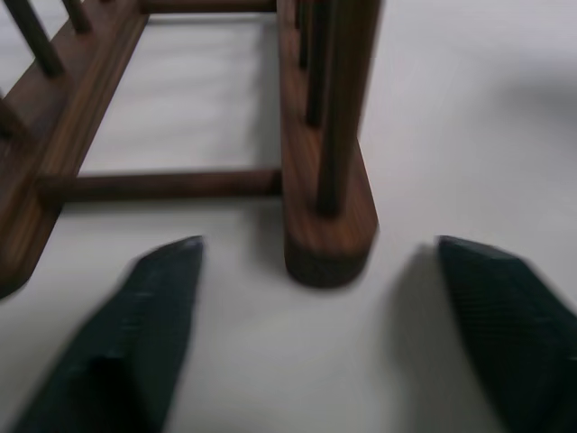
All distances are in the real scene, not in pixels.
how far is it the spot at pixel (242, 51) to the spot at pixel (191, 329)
0.151m

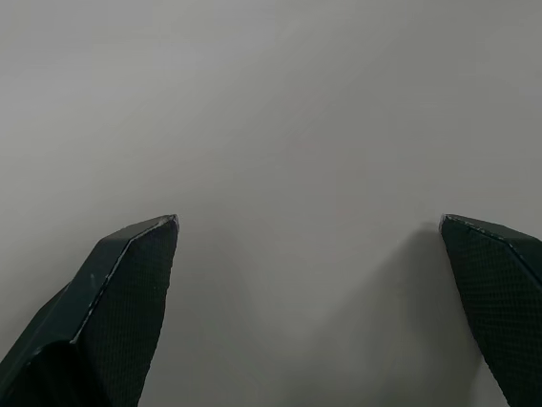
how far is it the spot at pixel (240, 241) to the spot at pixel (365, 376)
0.047m

